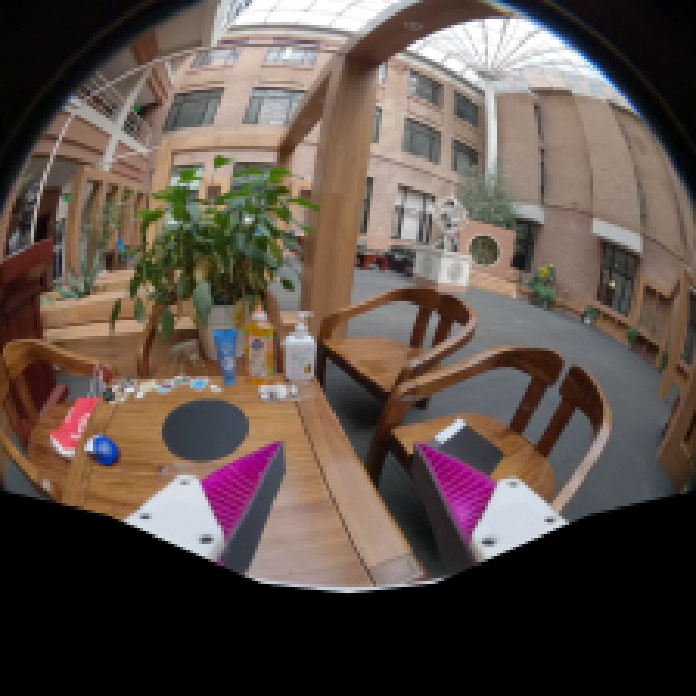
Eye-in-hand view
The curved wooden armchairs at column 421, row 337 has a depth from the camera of 1.60 m.
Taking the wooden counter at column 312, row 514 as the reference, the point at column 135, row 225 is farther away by 3.94 m.
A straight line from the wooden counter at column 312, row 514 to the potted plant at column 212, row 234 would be 1.04 m long.
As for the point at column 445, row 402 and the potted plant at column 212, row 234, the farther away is the point at column 445, row 402.
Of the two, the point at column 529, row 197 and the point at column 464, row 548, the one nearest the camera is the point at column 464, row 548.
